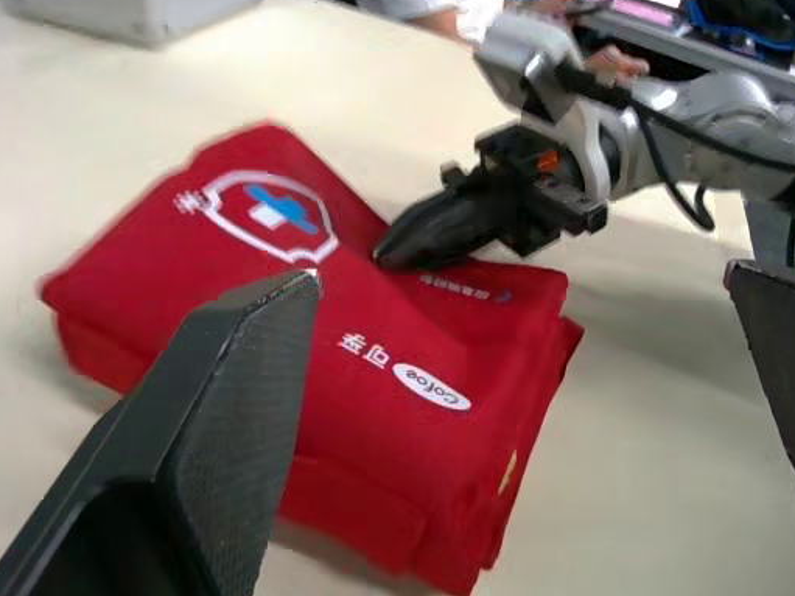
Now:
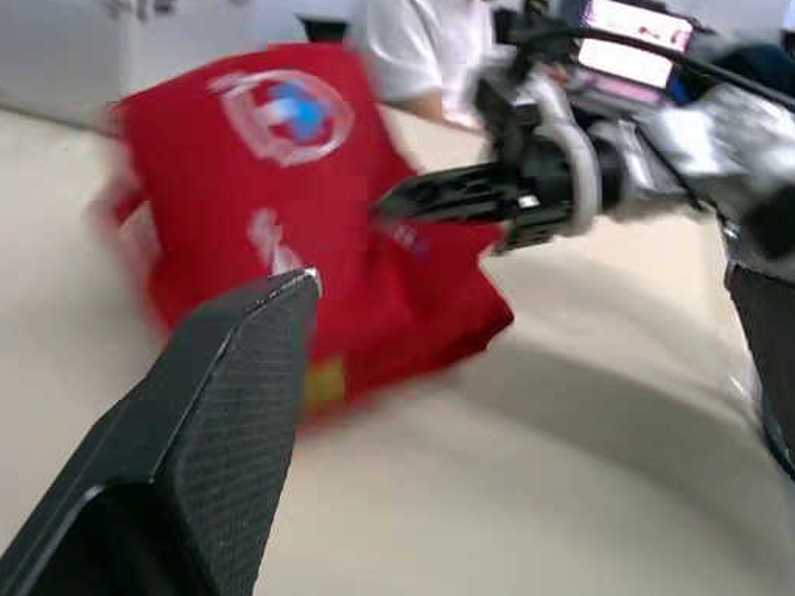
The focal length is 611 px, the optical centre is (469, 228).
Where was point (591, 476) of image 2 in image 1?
[607, 356]
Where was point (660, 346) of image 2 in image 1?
[671, 248]
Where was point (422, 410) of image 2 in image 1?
hidden
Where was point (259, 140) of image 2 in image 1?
moved
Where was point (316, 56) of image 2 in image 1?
moved
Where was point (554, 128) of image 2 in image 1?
moved
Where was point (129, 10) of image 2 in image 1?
out of view
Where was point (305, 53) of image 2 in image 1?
moved
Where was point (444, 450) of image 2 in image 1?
hidden
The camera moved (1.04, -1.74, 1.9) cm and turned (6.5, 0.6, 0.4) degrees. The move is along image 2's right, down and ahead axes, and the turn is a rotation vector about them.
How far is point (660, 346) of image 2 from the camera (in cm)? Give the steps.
In image 1: (671, 248)
Lens distortion: small
Without the rotation = (671, 248) rotated by (-6.5, -0.6, -0.4) degrees = (666, 316)
Shift in y = 316 - 346 = -30 px
Pixels from centre = 316 - 228 = 88 px
Depth = (focal length * move down - pixels from centre * move ahead) / shift = (611 * (-1.74) - 88 * 1.9) / (-30) = (-1063.14 - 167.2) / (-30) = -1230.34 / (-30) = 41.0 cm
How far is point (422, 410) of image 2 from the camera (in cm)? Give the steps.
In image 1: hidden, so can't triangulate
Estimated depth: about 30.6 cm
